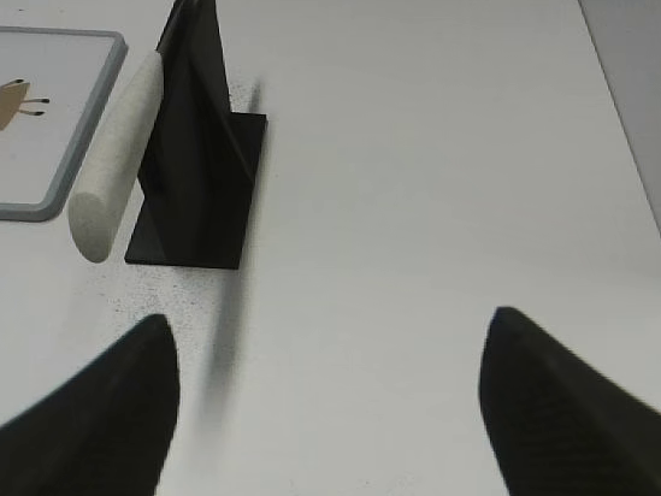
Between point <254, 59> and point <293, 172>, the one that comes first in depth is point <293, 172>.
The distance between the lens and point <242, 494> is 12.7 inches.
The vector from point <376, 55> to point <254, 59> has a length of 4.4 inches.
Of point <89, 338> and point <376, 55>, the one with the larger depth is point <376, 55>.
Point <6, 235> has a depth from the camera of 16.5 inches.
